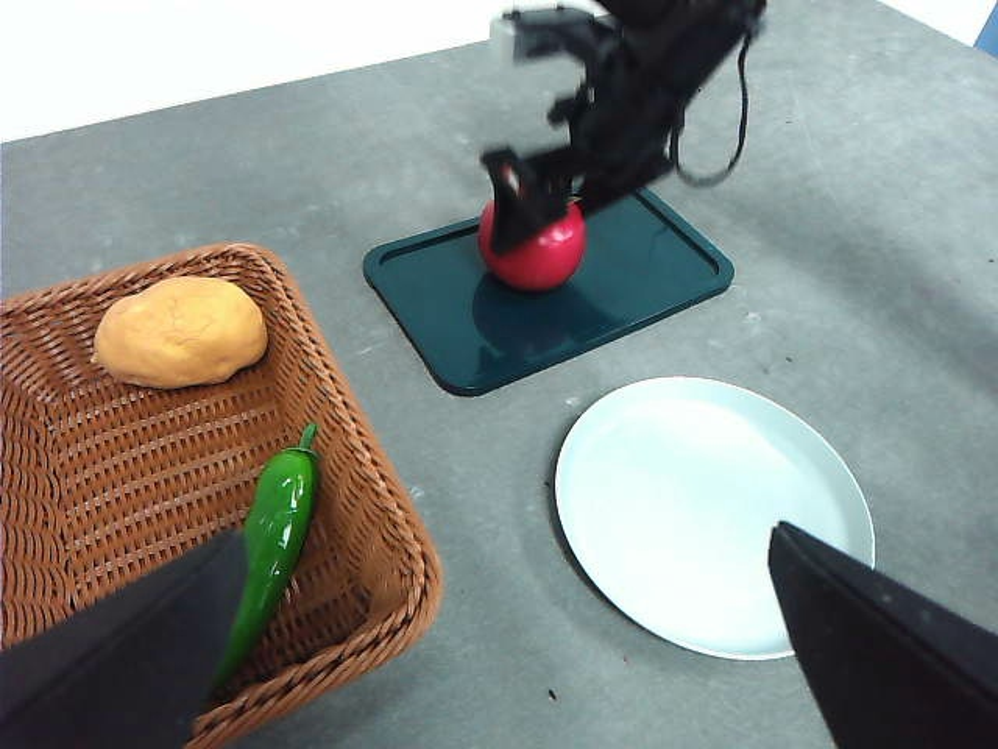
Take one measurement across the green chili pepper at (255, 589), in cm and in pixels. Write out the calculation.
Physical size ≈ 13.6 cm
Edge pixels: (227, 680), (309, 424)
Size in the image = √((309 − 227)² + (680 − 424)²) = 269 px
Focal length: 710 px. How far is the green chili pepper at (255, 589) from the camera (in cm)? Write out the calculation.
Distance from the camera = focal length × physical size / size in the image = 710 × 13.6 / 269 = 35.9 cm
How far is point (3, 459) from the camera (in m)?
0.377
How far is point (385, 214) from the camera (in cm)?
60.1
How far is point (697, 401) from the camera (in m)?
0.481
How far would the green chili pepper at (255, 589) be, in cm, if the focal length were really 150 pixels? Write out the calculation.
Distance from the camera = focal length × physical size / size in the image = 150 × 13.6 / 269 = 7.6 cm
